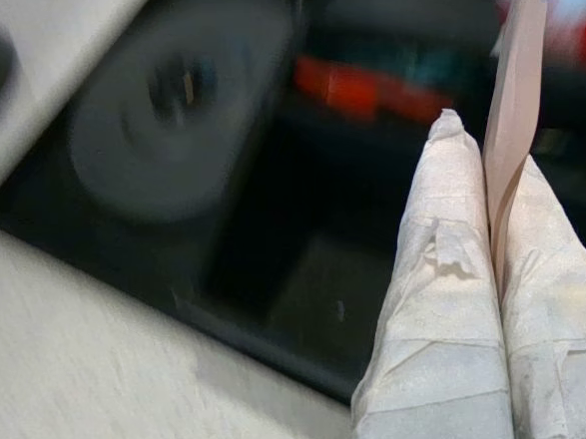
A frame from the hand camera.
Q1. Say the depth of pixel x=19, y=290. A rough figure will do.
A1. 397 millimeters

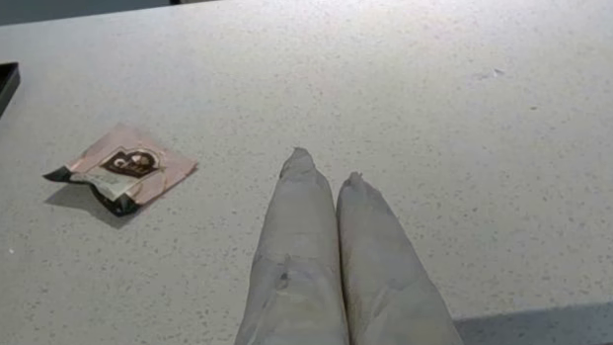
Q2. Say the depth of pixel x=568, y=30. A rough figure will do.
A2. 704 millimeters

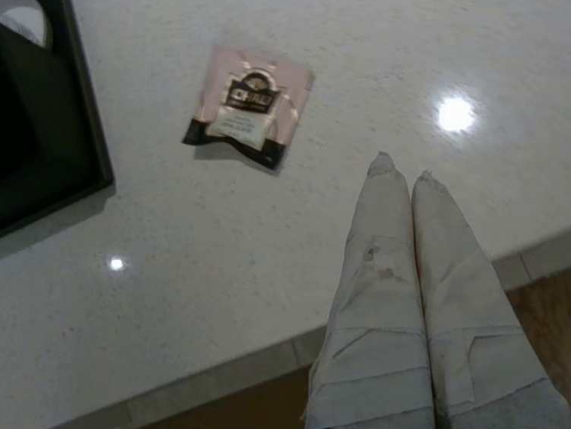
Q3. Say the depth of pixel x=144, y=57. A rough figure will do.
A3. 483 millimeters

